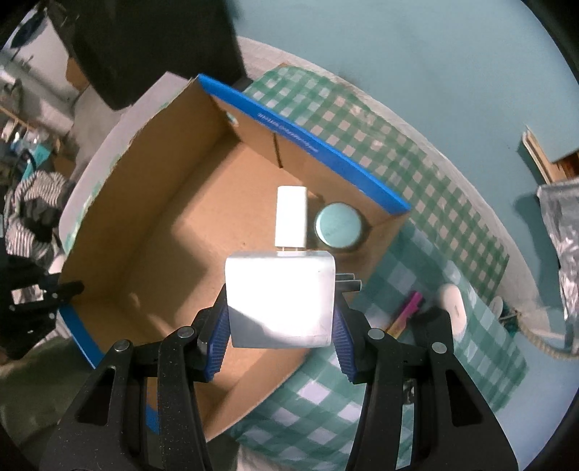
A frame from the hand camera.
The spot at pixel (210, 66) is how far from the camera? 27.5 inches.
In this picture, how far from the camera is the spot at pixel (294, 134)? 6.3 inches.
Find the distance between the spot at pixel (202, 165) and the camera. 10.6 inches.
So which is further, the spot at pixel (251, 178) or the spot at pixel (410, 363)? The spot at pixel (251, 178).
